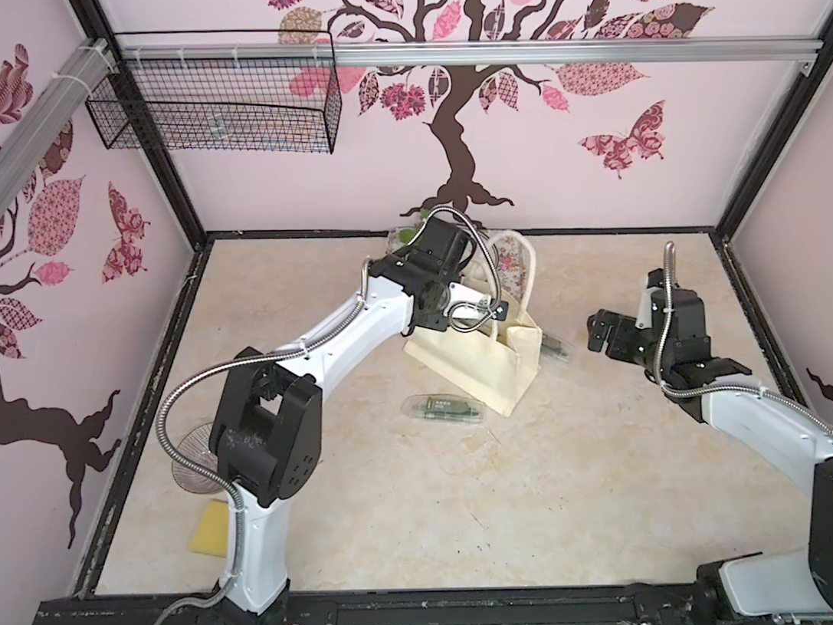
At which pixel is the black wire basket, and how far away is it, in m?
(227, 80), 0.951 m
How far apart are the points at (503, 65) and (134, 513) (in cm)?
95.4
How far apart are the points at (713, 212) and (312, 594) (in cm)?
110.3
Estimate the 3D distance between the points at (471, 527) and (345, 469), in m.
0.223
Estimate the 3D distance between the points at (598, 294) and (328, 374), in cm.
74.4
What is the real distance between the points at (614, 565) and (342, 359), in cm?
54.1
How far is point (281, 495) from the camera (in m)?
0.521
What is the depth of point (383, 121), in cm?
107.3
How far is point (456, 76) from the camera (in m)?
1.006
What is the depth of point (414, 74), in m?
0.996
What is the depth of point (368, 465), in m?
0.905
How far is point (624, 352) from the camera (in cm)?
82.8
